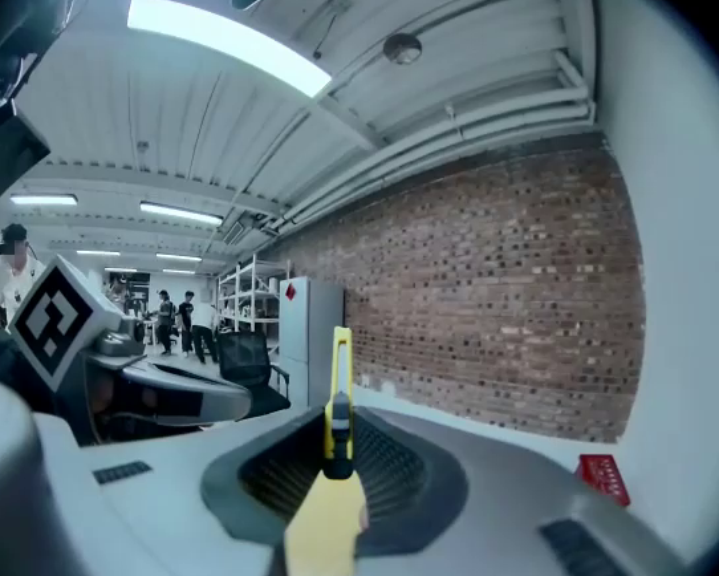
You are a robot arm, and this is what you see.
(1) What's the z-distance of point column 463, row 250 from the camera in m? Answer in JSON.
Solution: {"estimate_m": 1.45}
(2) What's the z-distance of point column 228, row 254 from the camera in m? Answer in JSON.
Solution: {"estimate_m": 4.15}
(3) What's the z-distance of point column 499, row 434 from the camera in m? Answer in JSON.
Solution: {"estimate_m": 1.08}
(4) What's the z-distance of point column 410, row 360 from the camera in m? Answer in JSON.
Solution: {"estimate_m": 1.64}
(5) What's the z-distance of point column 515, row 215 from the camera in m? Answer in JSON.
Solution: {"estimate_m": 1.21}
